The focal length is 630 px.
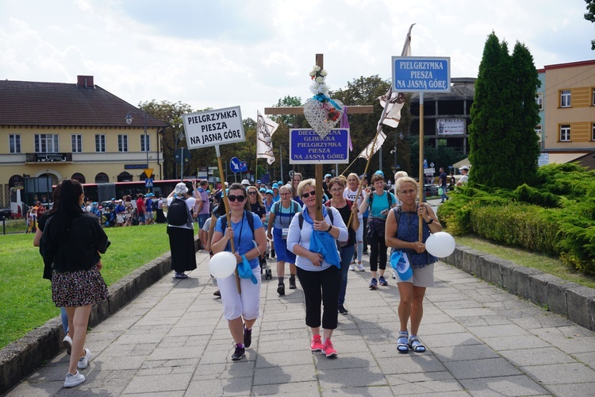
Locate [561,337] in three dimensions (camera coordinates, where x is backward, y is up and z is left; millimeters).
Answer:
(-6391, -1400, -2668)

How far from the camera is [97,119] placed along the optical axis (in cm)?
6234

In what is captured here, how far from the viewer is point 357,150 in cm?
5362

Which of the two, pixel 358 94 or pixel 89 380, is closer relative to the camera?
pixel 89 380

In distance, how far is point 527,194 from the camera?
13766 mm

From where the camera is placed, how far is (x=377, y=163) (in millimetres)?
63375

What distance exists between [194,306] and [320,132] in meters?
3.84

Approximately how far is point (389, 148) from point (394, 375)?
5464 centimetres

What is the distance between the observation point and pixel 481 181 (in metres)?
15.5

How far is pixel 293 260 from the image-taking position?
993 cm

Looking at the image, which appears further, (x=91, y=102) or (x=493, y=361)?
(x=91, y=102)

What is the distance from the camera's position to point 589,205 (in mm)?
8055

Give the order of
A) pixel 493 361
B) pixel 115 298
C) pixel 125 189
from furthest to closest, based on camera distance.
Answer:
pixel 125 189, pixel 115 298, pixel 493 361

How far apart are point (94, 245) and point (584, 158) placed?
127ft

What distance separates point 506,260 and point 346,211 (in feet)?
8.78

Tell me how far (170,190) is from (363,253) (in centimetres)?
3440

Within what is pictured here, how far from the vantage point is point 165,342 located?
282 inches

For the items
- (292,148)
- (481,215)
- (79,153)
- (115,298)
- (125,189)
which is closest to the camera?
(292,148)

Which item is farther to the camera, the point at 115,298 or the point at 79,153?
the point at 79,153

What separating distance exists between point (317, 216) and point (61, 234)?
2403mm

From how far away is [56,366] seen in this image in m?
6.34

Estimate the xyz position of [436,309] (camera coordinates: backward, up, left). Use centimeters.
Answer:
(-816, -143, -180)

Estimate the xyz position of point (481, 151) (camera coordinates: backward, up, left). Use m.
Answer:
(-15.38, 1.15, -4.47)
